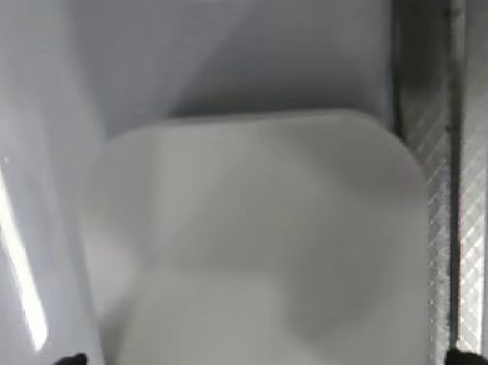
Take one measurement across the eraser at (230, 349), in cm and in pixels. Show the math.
Physical span ≈ 6.1 cm
Endpoints: (104, 349), (425, 349)
Span in pixels = 425 − 104 = 321 px
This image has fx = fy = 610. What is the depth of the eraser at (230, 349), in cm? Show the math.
Depth = focal length × physical span ÷ span in pixels = 610 × 6.1 ÷ 321 = 11.6 cm
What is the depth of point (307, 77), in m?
0.125
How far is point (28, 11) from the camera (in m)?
0.126
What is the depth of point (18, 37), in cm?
12.9
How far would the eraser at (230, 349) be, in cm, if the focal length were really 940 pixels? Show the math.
Depth = focal length × physical span ÷ span in pixels = 940 × 6.1 ÷ 321 = 17.9 cm
